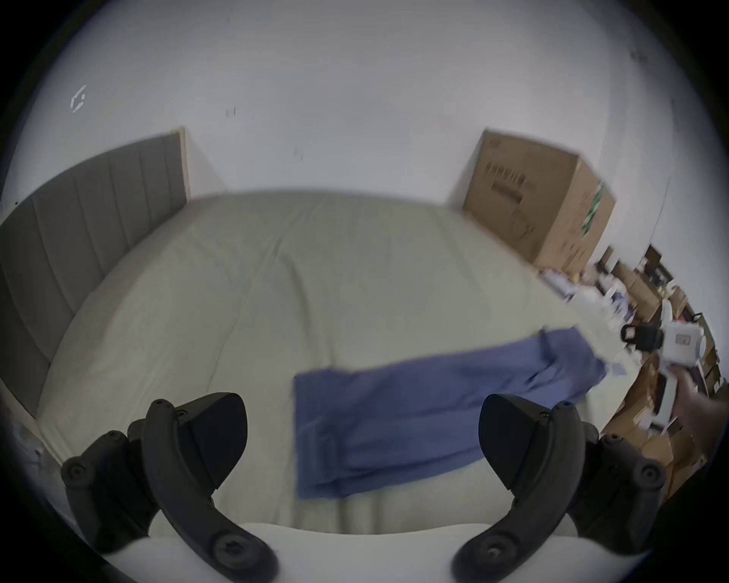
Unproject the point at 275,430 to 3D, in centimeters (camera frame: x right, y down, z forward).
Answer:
(-10.3, 16.0, 20.3)

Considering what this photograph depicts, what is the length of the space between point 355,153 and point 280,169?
14.05 inches

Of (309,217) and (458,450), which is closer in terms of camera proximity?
(458,450)

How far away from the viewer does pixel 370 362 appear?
29.7 cm

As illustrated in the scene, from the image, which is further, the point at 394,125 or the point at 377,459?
the point at 394,125

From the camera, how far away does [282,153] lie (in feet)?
2.646

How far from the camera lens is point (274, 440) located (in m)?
0.192

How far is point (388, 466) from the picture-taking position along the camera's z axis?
18.7 cm

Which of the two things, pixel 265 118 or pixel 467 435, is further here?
pixel 265 118

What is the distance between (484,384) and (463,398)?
51 millimetres

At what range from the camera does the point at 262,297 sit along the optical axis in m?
0.362

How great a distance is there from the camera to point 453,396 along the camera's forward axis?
263 mm

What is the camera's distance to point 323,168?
0.892m

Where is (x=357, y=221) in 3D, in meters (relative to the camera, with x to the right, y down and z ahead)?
(-0.023, -0.232, 0.685)

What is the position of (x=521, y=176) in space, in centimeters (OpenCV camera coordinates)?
(68.2, -50.5, 68.7)

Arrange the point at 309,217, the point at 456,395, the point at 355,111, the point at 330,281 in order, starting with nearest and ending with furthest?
the point at 456,395, the point at 330,281, the point at 309,217, the point at 355,111

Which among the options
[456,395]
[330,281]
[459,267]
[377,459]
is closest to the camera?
[377,459]

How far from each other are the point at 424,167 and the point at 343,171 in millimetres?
413

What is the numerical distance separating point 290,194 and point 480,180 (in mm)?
976

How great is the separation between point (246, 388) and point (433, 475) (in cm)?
25.1

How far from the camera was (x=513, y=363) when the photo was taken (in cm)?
31.9

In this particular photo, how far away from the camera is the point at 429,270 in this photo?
51.7 centimetres

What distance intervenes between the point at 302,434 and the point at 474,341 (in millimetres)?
318
